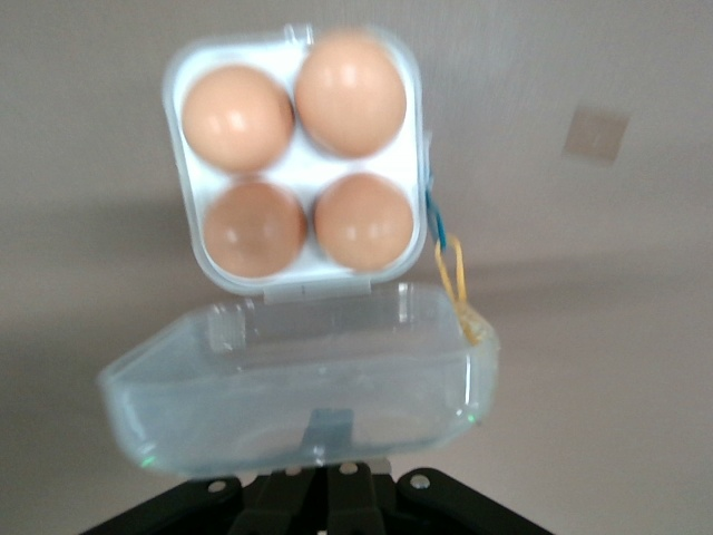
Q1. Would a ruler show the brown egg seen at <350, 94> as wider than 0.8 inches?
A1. Yes

